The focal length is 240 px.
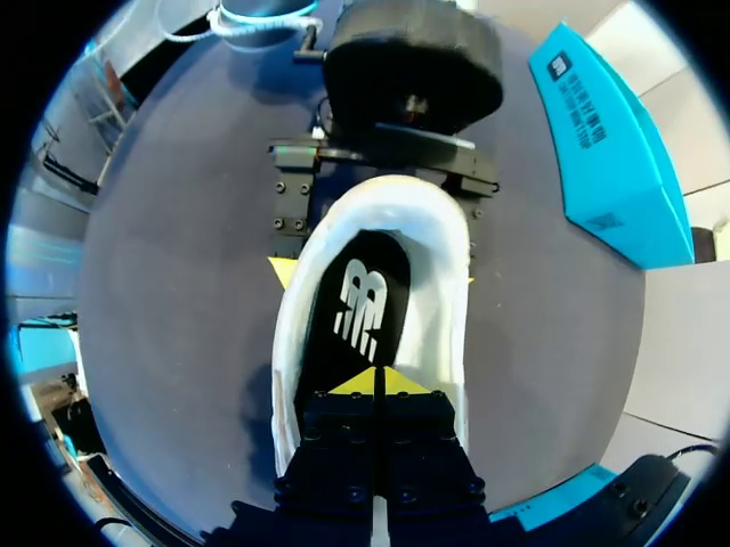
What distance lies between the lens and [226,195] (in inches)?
6.72

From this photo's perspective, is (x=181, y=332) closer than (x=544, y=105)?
Yes

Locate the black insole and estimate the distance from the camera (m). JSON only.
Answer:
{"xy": [348, 331], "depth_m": 0.137}

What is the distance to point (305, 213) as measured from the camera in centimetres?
12.1

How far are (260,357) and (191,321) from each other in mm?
75

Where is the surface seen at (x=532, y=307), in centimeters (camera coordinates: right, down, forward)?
(15.0, 2.6, 20.3)

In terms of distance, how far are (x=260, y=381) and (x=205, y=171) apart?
0.20 meters

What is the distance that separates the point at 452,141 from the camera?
0.356 ft

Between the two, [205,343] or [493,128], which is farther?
[493,128]

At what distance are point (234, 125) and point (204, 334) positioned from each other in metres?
0.20

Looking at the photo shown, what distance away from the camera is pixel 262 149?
177 millimetres

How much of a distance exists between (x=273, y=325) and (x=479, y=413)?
0.20 meters

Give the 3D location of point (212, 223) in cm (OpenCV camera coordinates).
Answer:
(-14.6, -4.9, 16.8)

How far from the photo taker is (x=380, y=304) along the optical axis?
0.469 feet

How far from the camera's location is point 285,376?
0.10m

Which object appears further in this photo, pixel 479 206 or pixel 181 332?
pixel 181 332

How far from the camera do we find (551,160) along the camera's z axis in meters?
0.22

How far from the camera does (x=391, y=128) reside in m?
0.10
